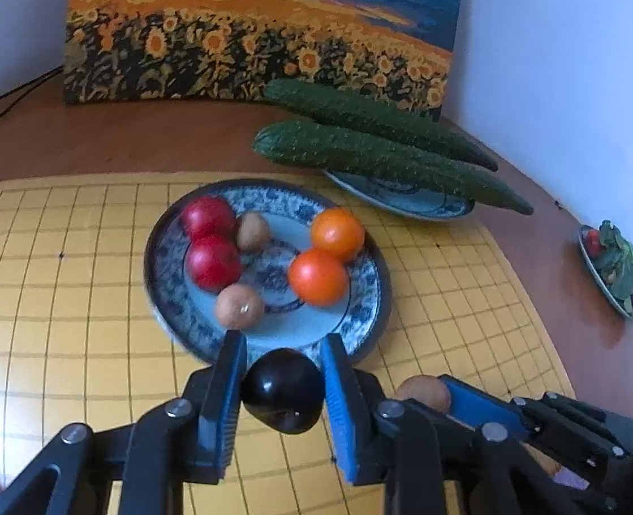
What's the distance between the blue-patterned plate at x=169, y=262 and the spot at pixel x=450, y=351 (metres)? approx 0.189 m
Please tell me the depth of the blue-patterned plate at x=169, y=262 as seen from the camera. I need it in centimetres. That's 18.7 cm.
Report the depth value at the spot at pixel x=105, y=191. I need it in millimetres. It's roughly 214 mm from the lens.
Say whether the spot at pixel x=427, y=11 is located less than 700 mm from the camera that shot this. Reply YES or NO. YES
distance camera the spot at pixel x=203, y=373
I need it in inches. About 3.7 in from the camera.
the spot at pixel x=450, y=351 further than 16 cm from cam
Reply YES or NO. YES
